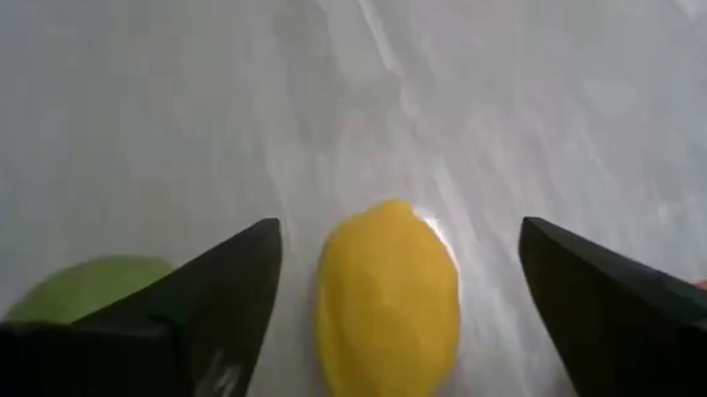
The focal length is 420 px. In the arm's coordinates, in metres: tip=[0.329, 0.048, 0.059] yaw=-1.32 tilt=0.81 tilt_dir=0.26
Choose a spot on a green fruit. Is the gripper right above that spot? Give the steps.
Green fruit: pixel (102, 279)
Where the gripper would land: (389, 287)
Offset right in the image ≈ -0.116 m
Offset up in the image ≈ 0.001 m
Image right, in the arm's axes = (cos(yaw), sin(yaw)) = (cos(-1.32), sin(-1.32)) = (0.248, -0.969)
Image up, in the arm's axes = (-sin(yaw), cos(yaw)) = (0.969, 0.248)
Move = offset right × image right + offset up × image up = -0.116 × (0.248, -0.969) + 0.001 × (0.969, 0.248) = (-0.028, 0.113) m
Goal = tip + move = (0.329, 0.048) + (-0.028, 0.113) = (0.301, 0.161) m
Length of the move = √((-0.028)² + 0.113²) = 0.116 m
Lined up (within 0.02 m)? 0.116 ≥ 0.02, so no
